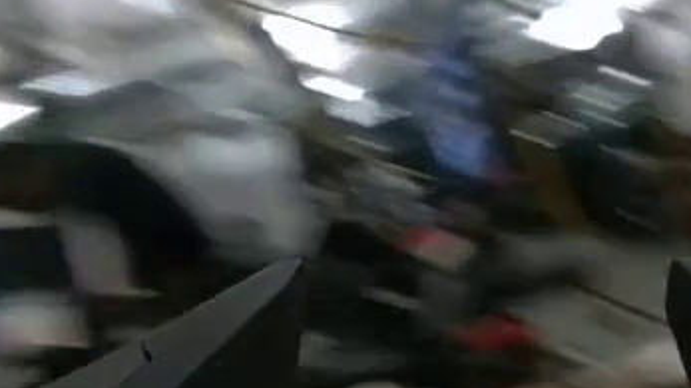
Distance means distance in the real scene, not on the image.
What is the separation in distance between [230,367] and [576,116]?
3.75m

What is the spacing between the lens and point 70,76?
12.138 feet

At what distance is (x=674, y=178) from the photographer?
3462 mm

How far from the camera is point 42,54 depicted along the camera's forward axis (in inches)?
144.68

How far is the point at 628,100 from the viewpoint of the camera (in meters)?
3.52

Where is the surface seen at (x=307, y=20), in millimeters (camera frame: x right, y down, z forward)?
(-201, -979, 3671)

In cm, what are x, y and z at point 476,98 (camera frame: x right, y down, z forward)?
(75.0, -54.1, 358.2)

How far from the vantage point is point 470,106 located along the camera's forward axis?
3.58 m

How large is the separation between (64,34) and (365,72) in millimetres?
1621

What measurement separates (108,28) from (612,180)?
2.92 m

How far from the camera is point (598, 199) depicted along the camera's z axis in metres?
3.50

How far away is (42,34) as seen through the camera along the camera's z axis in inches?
143.82

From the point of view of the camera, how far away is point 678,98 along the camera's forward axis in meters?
3.48

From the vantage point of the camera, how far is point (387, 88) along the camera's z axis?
3.61 m

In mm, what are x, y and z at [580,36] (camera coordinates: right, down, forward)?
(1358, -909, 3555)
